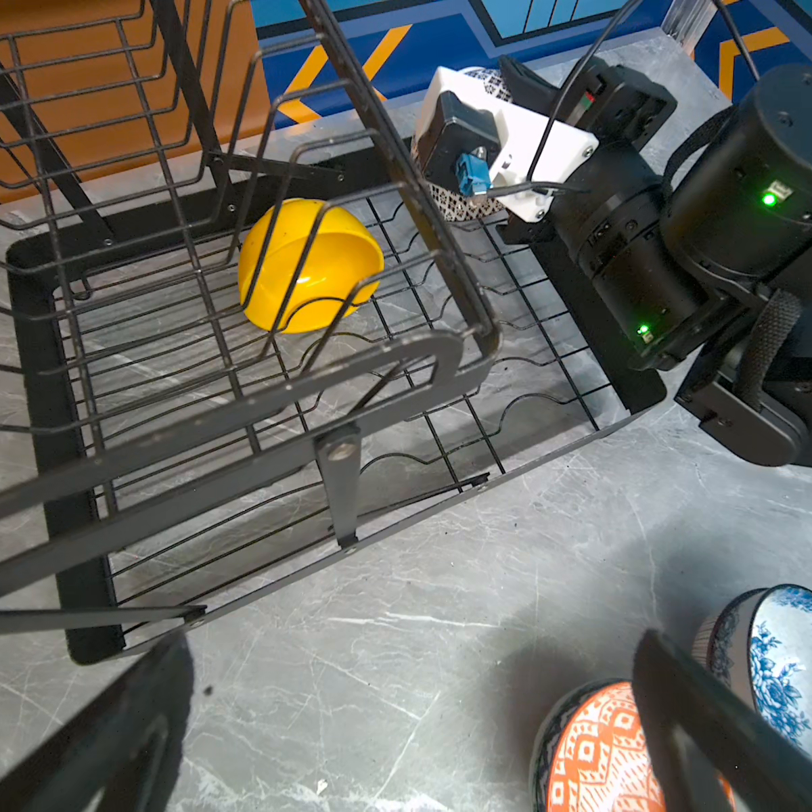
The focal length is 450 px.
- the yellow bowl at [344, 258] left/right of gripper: left
